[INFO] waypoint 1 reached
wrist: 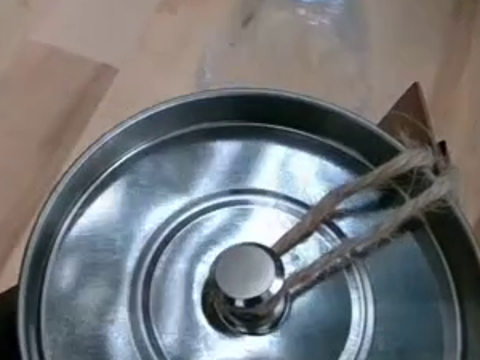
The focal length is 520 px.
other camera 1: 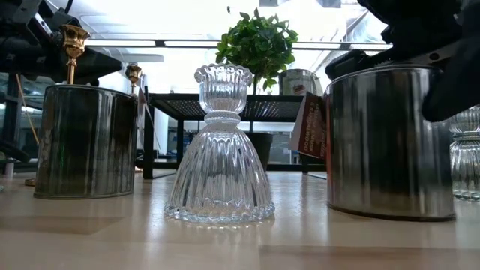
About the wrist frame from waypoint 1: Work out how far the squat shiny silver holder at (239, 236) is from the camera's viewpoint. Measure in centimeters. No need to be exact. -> Somewhere near 9 cm.
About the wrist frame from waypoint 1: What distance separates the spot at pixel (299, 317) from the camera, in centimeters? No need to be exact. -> 8 cm or so.
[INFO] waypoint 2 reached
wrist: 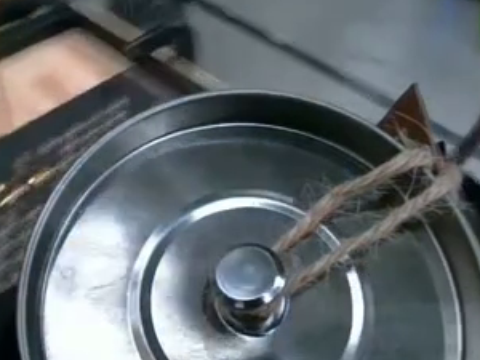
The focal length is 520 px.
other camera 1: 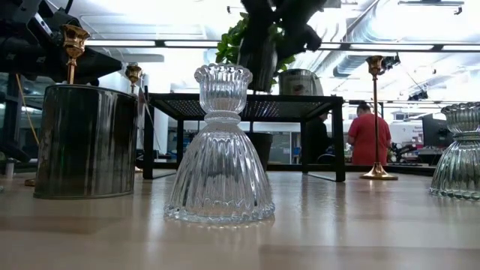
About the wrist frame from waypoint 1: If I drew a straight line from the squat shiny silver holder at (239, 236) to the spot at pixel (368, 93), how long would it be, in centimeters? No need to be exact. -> About 15 cm apart.
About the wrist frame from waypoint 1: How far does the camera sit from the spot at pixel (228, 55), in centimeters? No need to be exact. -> Maybe 22 cm.
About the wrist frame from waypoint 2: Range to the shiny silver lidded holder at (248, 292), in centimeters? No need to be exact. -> It's 8 cm away.
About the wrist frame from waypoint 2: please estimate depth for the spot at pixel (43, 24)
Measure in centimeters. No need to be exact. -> Approximately 57 cm.
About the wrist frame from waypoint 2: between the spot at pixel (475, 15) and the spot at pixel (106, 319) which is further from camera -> The spot at pixel (475, 15) is more distant.
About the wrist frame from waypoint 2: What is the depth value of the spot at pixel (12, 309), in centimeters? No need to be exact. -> The spot at pixel (12, 309) sits about 8 cm away.
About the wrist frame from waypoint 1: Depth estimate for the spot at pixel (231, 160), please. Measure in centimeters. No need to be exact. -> Approximately 10 cm.
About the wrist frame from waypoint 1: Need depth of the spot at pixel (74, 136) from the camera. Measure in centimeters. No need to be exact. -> The camera is 20 cm from the spot at pixel (74, 136).
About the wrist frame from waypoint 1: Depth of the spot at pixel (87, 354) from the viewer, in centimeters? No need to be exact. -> 8 cm, roughly.
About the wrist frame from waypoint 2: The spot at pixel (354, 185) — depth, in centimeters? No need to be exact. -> It's 10 cm away.
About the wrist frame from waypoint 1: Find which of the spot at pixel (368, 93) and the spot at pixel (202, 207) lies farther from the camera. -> The spot at pixel (368, 93) sits farther back.
